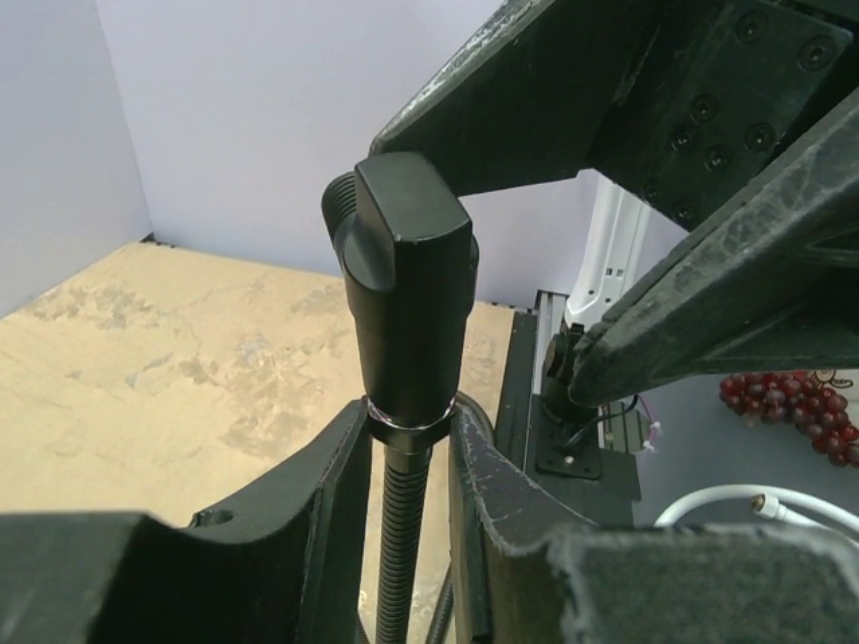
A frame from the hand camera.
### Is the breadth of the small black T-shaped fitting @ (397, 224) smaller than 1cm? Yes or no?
No.

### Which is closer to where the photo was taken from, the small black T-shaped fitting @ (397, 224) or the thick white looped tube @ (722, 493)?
The small black T-shaped fitting.

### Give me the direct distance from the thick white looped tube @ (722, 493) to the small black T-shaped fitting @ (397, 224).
Around 584mm.

